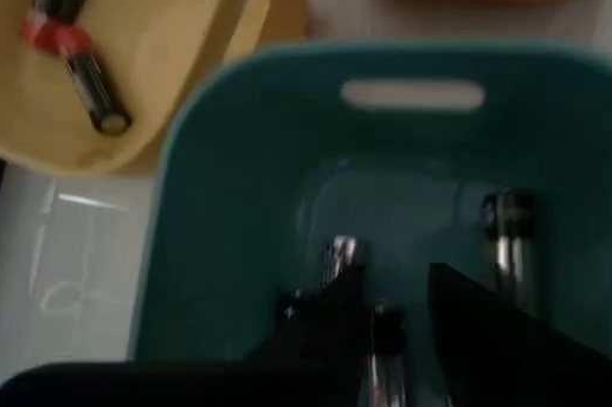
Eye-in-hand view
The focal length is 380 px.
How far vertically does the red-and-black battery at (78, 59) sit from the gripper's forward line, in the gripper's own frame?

up 62 mm

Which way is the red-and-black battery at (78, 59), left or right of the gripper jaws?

left

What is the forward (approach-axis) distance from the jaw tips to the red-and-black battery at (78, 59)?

80 mm

